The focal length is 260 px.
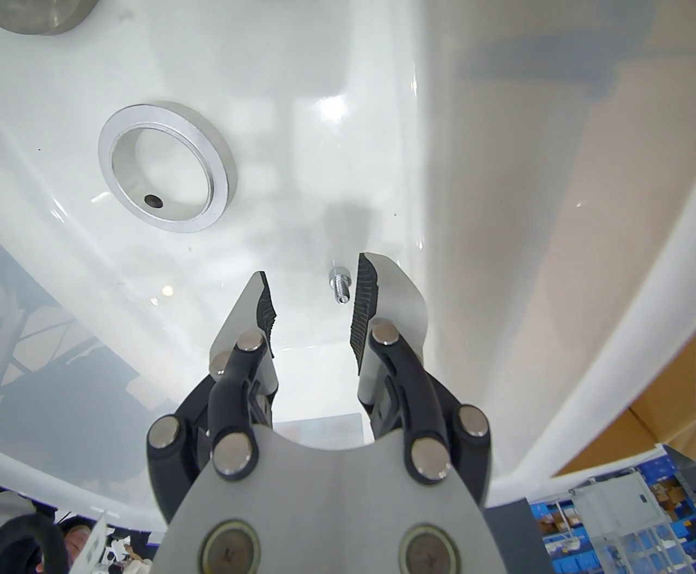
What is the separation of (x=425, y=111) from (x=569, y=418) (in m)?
0.111

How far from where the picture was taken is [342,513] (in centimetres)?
4.9

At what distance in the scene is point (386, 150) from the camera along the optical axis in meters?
0.108

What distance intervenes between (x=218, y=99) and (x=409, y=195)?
3.40 inches

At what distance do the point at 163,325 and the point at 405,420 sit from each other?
0.564ft

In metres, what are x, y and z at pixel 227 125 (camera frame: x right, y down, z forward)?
(-0.043, -0.060, 0.102)

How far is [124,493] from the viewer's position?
0.400ft

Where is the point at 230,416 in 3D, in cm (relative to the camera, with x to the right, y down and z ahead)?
(-2.6, 3.5, 6.5)

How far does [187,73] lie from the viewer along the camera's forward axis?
3.55 inches

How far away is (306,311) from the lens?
16.9cm

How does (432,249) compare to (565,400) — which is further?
(432,249)

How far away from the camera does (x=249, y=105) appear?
9.8 centimetres

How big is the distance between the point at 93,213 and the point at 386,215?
0.465 feet

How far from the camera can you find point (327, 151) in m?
0.108

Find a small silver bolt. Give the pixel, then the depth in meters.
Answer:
(340, 285), 0.144 meters

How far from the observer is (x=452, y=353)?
0.150 m

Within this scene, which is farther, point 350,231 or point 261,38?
point 350,231

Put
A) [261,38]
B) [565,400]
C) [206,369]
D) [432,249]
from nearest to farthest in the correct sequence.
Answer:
[565,400]
[261,38]
[432,249]
[206,369]
